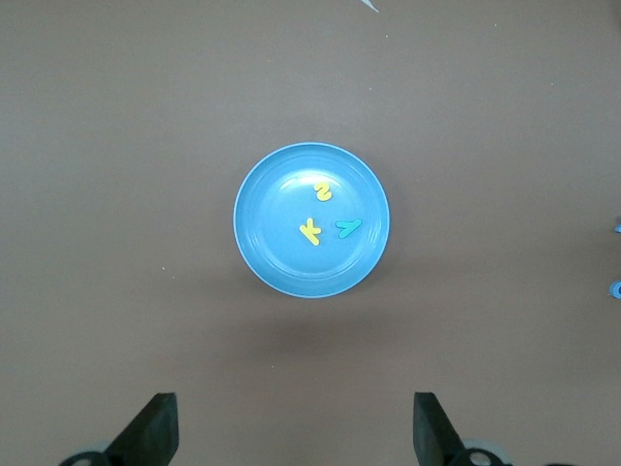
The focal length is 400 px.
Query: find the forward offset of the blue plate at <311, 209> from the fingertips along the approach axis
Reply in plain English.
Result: I'd say 14.4 in.
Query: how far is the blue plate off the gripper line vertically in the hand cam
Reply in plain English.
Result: The blue plate is 3.3 in up.
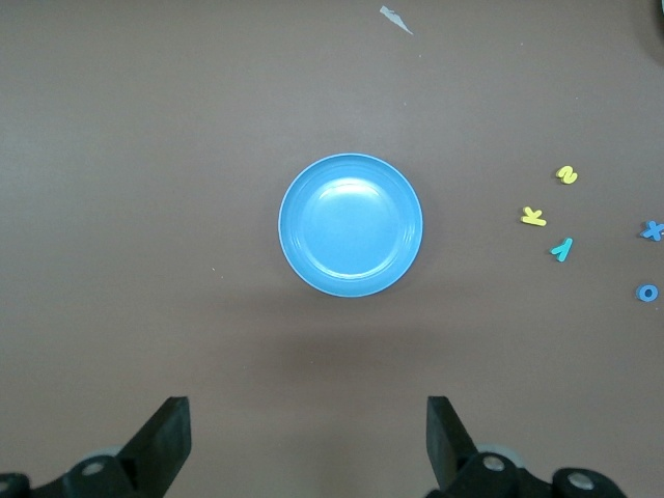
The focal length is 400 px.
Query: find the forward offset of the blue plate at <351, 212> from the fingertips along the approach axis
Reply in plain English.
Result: I'd say 16.2 in.
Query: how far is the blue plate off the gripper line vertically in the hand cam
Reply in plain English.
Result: The blue plate is 3.3 in up.
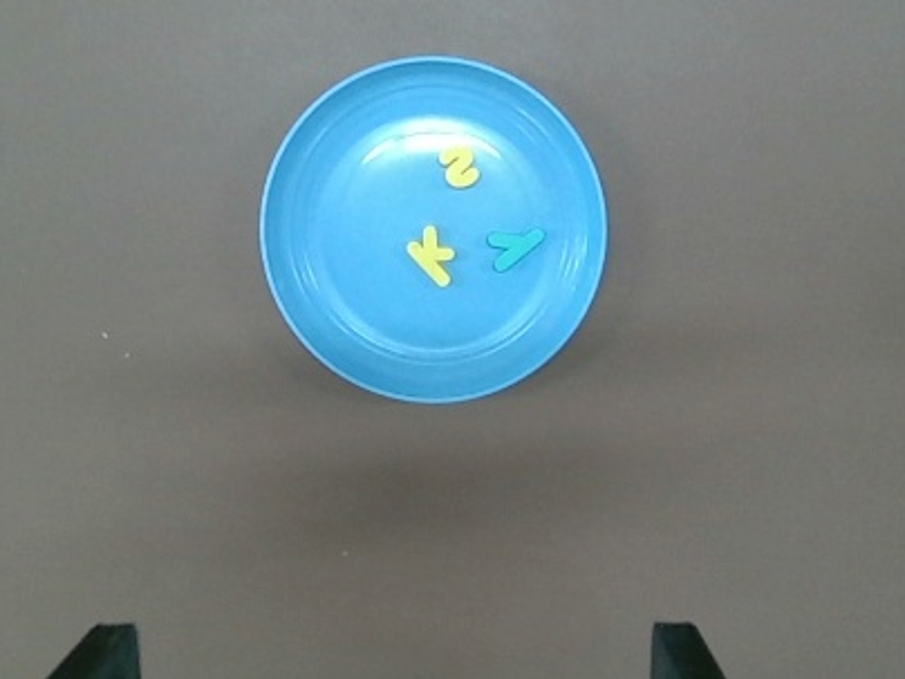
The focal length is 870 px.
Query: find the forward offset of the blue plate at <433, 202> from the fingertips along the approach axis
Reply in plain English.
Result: I'd say 14.0 in.
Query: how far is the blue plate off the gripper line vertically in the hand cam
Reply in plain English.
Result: The blue plate is 3.8 in up.
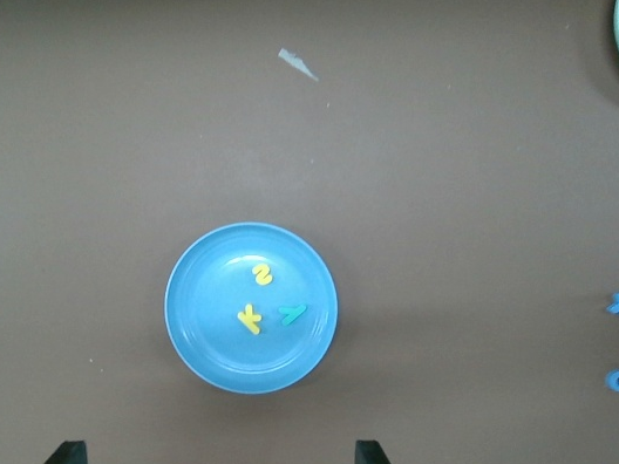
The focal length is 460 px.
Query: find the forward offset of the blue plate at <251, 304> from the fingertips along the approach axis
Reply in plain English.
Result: I'd say 14.6 in.
